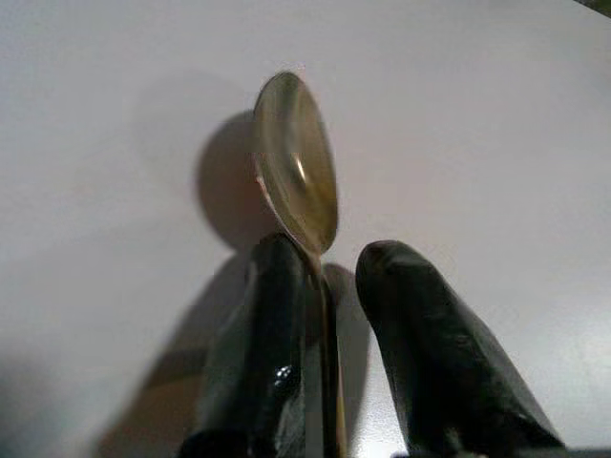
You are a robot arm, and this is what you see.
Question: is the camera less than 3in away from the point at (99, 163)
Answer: no

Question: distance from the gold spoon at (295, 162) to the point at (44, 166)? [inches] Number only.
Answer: 2.5

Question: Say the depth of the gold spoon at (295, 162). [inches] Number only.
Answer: 4.2

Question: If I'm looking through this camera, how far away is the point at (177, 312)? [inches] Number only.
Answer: 3.6

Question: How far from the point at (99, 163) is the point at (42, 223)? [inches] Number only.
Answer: 0.8

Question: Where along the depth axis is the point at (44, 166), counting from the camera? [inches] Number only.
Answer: 3.8

